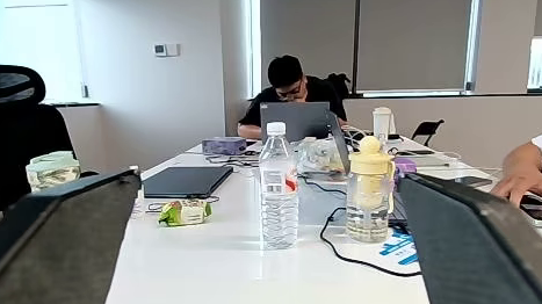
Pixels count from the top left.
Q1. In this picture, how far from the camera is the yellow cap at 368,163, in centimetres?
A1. About 64 centimetres.

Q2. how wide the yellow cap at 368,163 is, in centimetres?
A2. About 7 centimetres, judging by the image.

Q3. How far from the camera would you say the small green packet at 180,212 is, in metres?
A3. That's 0.75 metres.

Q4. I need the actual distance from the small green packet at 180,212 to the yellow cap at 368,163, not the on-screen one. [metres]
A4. My estimate is 0.41 metres.

